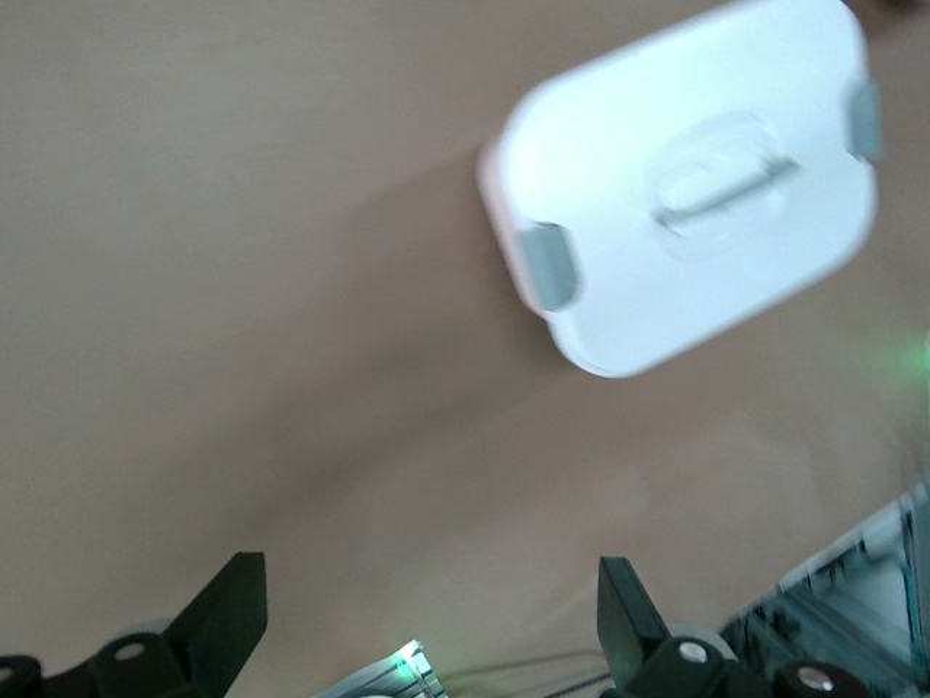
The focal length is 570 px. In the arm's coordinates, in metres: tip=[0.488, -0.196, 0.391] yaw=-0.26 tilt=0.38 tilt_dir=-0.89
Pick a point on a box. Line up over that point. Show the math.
Box: at (683, 189)
Where the gripper would land: (327, 303)
Error right in the picture ≈ 0.273 m
Error up in the picture ≈ 0.097 m
Picture right, in the arm's axes = (cos(yaw), sin(yaw)) = (cos(-0.26), sin(-0.26)) = (0.966, -0.257)
Picture up, in the arm's axes = (-sin(yaw), cos(yaw)) = (0.257, 0.966)
Move = error right × picture right + error up × picture up = 0.273 × (0.966, -0.257) + 0.097 × (0.257, 0.966) = (0.289, 0.024) m
Goal = tip + move = (0.488, -0.196) + (0.289, 0.024) = (0.777, -0.172) m
Distance to move = √(0.289² + 0.024²) = 0.290 m
Lined up before moving (within 0.02 m)? 0.290 ≥ 0.02, so no
